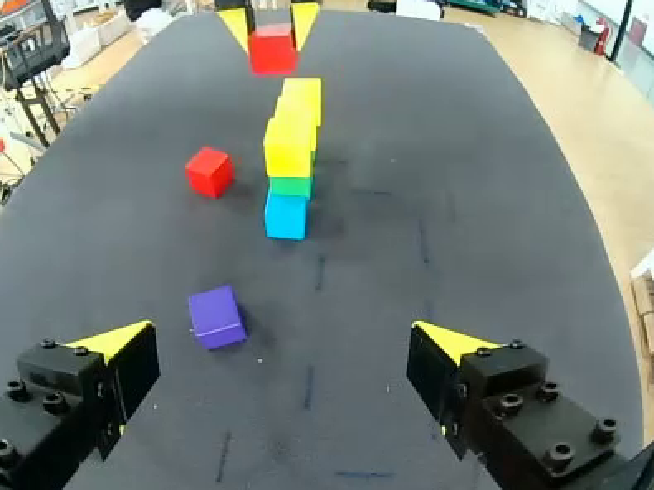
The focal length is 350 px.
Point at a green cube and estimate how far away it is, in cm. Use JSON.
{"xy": [290, 187], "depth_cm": 26.2}
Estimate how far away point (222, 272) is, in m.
0.265
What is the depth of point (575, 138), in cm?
157.0
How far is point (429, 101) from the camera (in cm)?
41.1
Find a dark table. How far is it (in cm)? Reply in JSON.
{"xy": [484, 234], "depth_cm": 27.1}
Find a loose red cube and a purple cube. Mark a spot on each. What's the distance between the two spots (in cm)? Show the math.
Loose red cube: pixel (209, 172), depth ≈ 29.8 cm
Purple cube: pixel (216, 315), depth ≈ 20.9 cm
Gap in the image plane ≈ 10.1 cm
Depth gap = 29.8 − 20.9 = 8.9 cm
Straight-line distance = √(gap in the image plane² + depth gap²) = √(10.1² + 8.9²) = 13.5 cm
